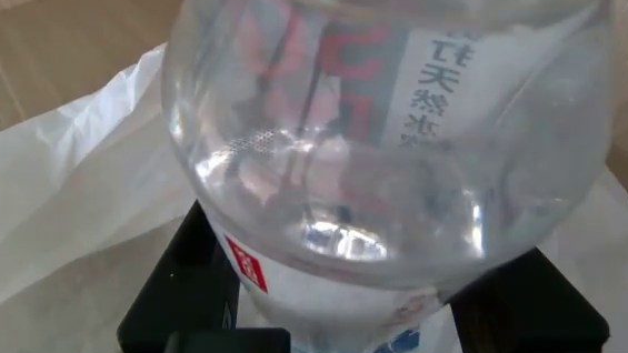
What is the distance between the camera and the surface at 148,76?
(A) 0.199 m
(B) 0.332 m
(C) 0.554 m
(A) 0.199 m
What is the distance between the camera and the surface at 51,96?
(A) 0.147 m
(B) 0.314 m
(B) 0.314 m
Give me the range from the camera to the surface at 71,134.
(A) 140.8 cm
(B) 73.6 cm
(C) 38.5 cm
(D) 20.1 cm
(D) 20.1 cm
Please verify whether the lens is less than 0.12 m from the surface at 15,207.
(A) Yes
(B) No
(B) No
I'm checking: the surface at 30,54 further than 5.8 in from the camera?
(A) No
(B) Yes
(B) Yes
